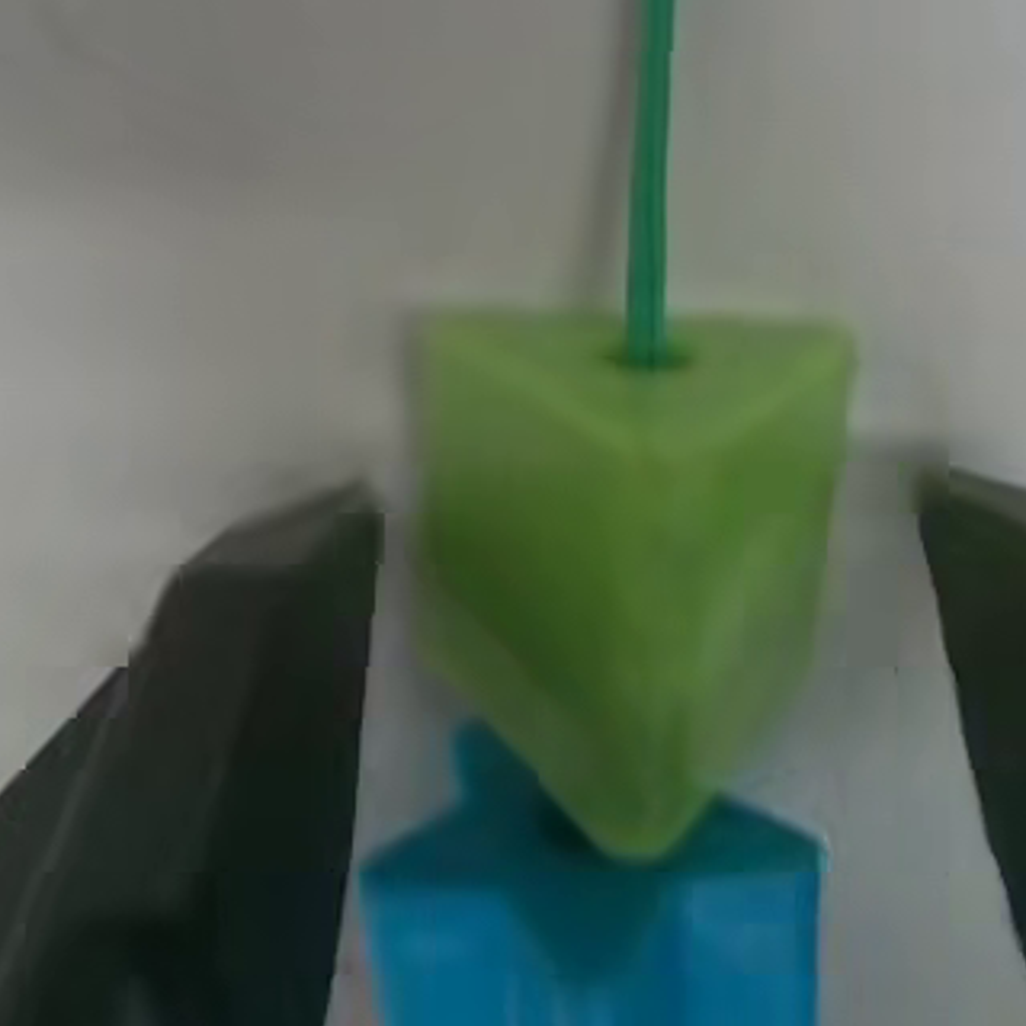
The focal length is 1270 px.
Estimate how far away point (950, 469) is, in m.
0.101
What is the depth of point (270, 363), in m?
0.103
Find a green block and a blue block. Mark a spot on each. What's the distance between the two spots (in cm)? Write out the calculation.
Green block: at (626, 524), depth ≈ 7.8 cm
Blue block: at (597, 1017), depth ≈ 8.3 cm
Difference in the image plane ≈ 3.3 cm
Depth difference = 8.3 - 7.8 = 0.5 cm
Distance = √(difference in the image plane² + depth difference²) = √(3.3² + 0.5²) = 3.3 cm
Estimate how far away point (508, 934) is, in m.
0.086
